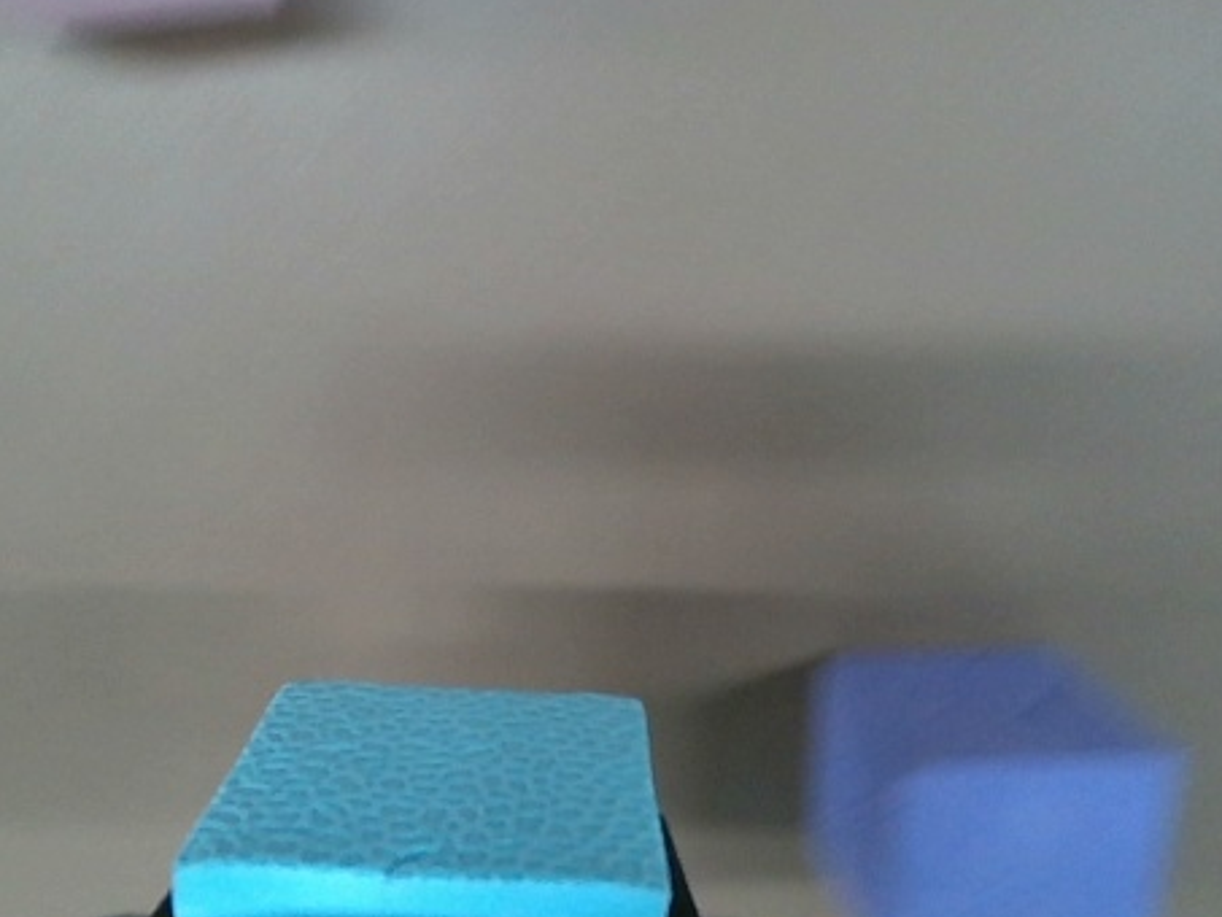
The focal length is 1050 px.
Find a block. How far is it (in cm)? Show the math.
Position in the image: (419, 888)
Edges: (173, 906), (667, 906)
Size in the image = 667 − 173 = 494 px
Actual size ≈ 5.8 cm
Distance = focal length × actual size ÷ size in the image = 1050 × 5.8 ÷ 494 = 12.3 cm
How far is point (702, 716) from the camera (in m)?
0.295
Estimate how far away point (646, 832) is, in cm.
13.3
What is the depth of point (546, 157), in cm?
25.5
